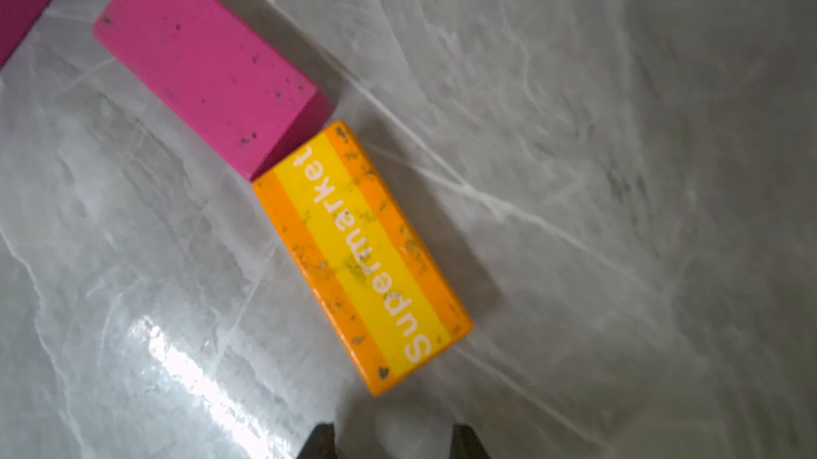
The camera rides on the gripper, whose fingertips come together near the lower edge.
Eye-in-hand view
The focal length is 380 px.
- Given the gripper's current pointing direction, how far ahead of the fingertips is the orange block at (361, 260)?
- 15 mm.
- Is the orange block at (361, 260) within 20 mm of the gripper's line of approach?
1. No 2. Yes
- 1
